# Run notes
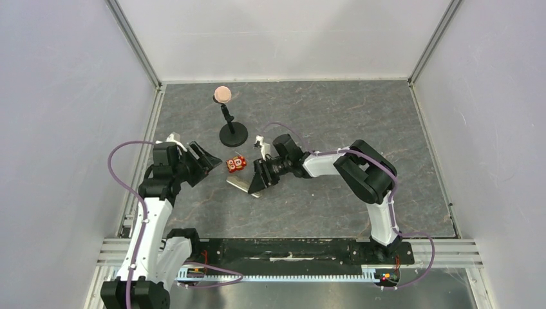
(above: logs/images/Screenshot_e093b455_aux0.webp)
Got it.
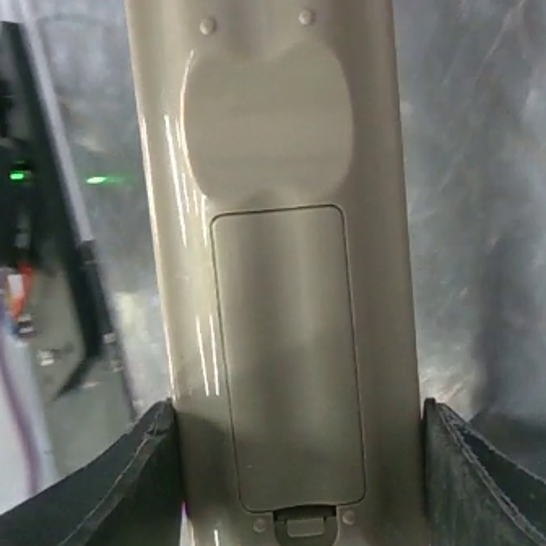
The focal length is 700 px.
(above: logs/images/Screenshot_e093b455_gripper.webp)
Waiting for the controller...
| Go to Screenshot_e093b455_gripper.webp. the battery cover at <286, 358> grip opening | 23 mm |
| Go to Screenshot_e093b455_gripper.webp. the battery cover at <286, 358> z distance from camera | 127 mm |
